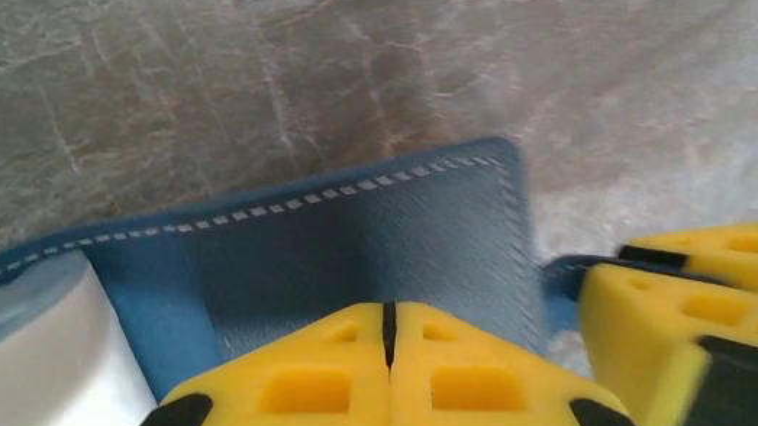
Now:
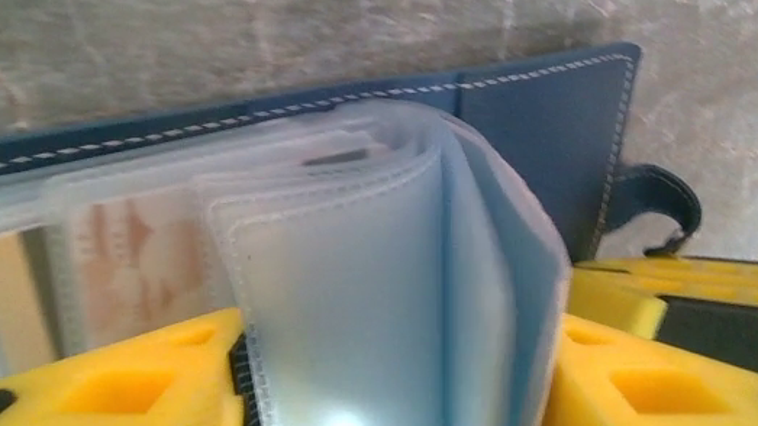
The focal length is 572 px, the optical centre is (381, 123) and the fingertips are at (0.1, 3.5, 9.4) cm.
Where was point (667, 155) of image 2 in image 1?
[566, 161]
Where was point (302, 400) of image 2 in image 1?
out of view
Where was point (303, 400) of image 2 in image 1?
out of view
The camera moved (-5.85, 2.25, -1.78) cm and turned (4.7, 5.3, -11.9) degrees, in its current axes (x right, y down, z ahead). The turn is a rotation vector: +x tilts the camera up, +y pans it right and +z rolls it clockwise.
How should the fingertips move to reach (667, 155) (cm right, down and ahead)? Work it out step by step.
Same point in image 1: (566, 161)
Lens distortion: small
Without the rotation = (566, 161) rotated by (-4.7, -5.3, 11.9) degrees = (495, 238)
Disparity in x = 495 - 667 = -172 px
Pixels from centre = 495 - 381 = 114 px
Depth = (focal length * move right - pixels from centre * move ahead) / disparity = (572 * (-5.85) - 114 * (-1.78)) / (-172) = (-3346.2 - (-202.92)) / (-172) = -3143.28 / (-172) = 18.3 cm
Right of the camera = (x - centre x) * depth / focal length = (667 - 381) * 18.3 / 572 = 9.2 cm
Down from the camera = (y - centre y) * depth / focal length = (155 - 123) * 18.3 / 572 = 1.0 cm
From the fingertips = (right, down, depth) - fingertips = (9.2, 1.0, 18.3) - (0.1, 3.5, 9.4) = (9.1, -2.5, 8.9) cm
Between the fingers? no
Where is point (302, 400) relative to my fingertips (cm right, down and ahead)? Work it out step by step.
Same point in image 1: out of view, so can't triangulate
Depth ~ 8.9 cm
Right of the camera = (x - centre x) * depth / focal length = (302 - 381) * 8.9 / 572 = -1.2 cm
Down from the camera = (y - centre y) * depth / focal length = (400 - 123) * 8.9 / 572 = 4.3 cm
From the fingertips = (right, down, depth) - fingertips = (-1.2, 4.3, 8.9) - (0.1, 3.5, 9.4) = (-1.3, 0.8, -0.5) cm
Between the fingers? yes
